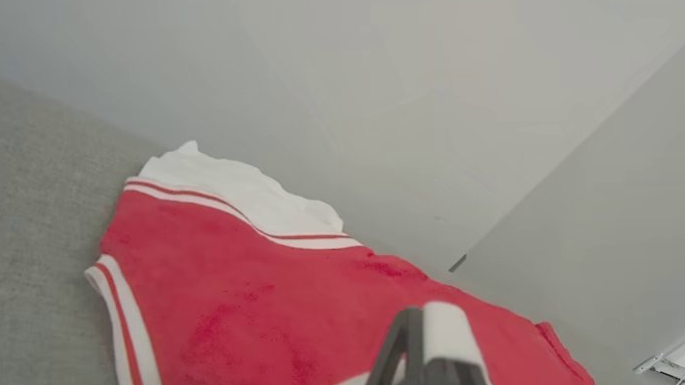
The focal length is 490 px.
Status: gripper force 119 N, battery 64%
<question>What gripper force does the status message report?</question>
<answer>The reported gripper force is 119 N.</answer>
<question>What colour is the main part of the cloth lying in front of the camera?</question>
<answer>The main part of the cloth is red.</answer>
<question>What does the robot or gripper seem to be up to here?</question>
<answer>It seems to be handling or getting ready to handle a piece of clothing laid on a flat surface.</answer>
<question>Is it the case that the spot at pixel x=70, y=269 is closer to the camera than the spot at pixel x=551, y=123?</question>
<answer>Yep</answer>
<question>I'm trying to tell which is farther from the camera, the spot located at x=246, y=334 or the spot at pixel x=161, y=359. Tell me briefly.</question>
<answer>the spot located at x=246, y=334</answer>
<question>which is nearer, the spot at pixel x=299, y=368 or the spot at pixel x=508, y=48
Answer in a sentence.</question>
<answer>The spot at pixel x=299, y=368 is nearer.</answer>
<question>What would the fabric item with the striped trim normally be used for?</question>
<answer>It looks like a piece of clothing, so it would normally be worn.</answer>
